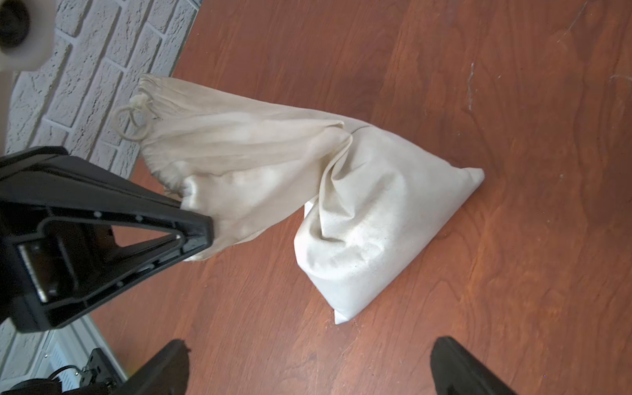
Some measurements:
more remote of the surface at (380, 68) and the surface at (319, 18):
The surface at (319, 18)
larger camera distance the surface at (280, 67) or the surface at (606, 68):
The surface at (280, 67)
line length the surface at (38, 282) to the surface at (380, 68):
36.3 cm
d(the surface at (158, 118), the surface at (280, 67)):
32.1 cm
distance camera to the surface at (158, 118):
16.0 cm
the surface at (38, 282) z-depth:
10.7 cm
